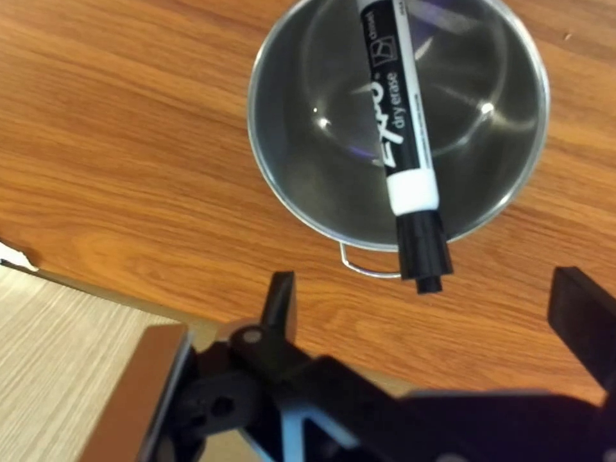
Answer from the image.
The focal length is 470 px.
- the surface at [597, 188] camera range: 22.0 centimetres
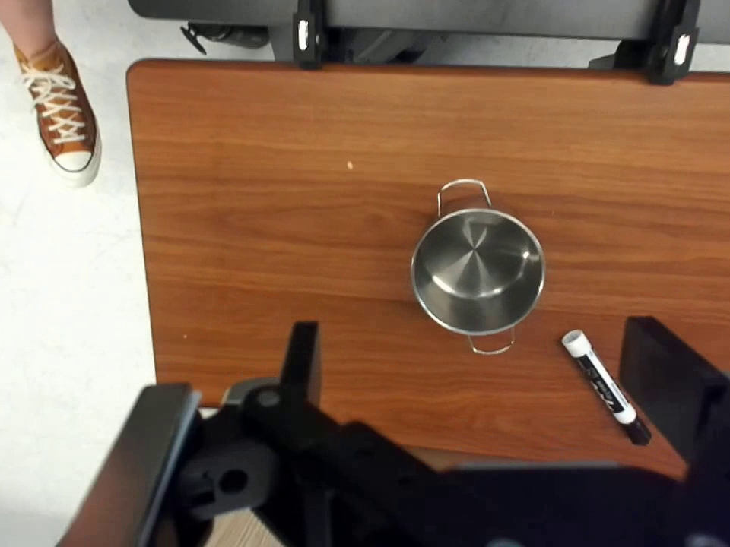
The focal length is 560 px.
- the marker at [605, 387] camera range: 47.2 centimetres
